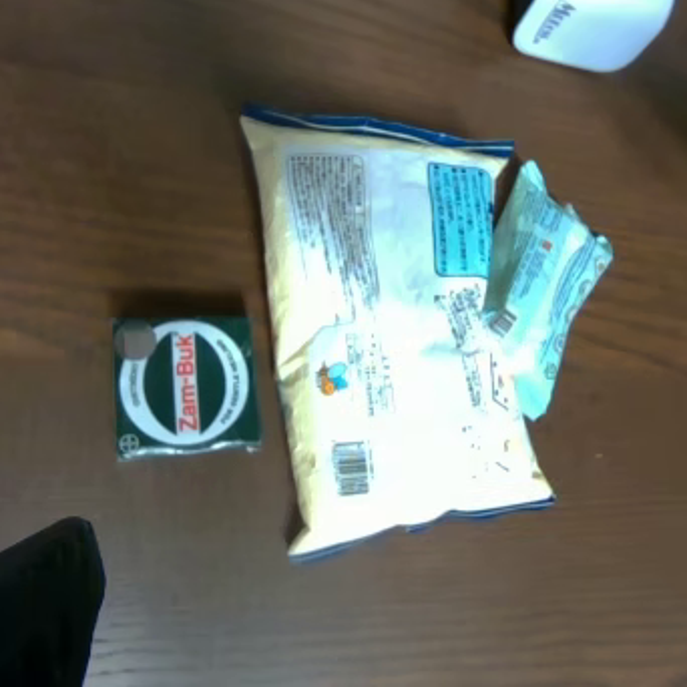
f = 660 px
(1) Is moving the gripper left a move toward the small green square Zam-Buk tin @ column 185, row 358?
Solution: Yes
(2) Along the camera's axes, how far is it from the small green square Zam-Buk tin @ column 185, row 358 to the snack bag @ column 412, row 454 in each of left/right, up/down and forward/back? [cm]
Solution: right by 10.2; down by 4.5; forward by 1.1
